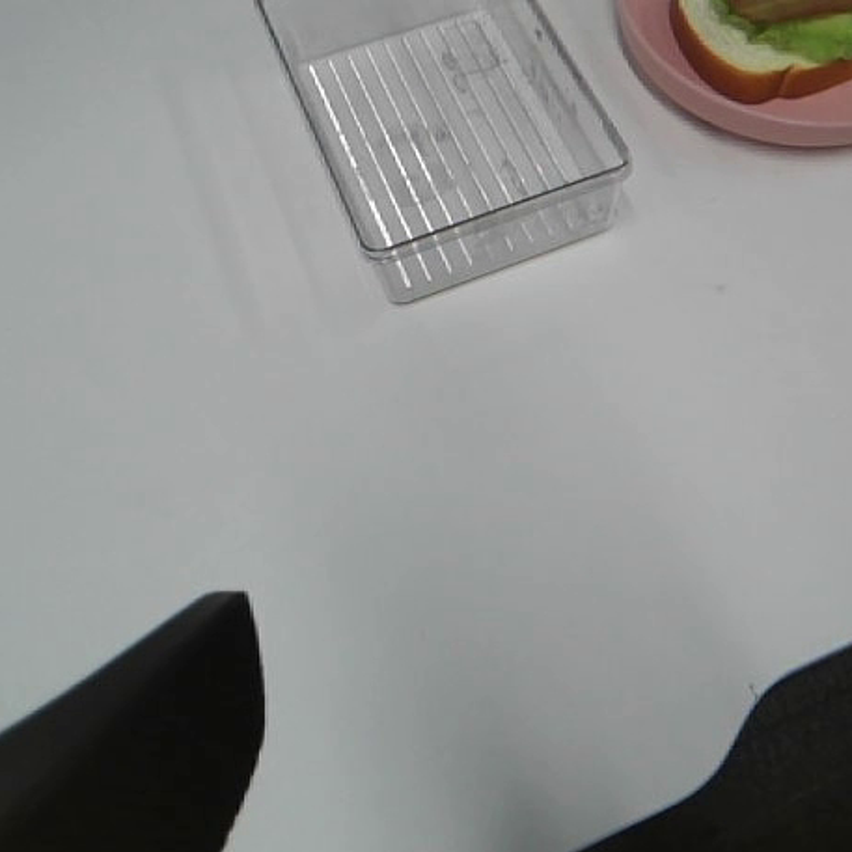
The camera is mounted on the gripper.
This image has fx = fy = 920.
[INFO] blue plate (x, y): not in view
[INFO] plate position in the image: (843, 129)
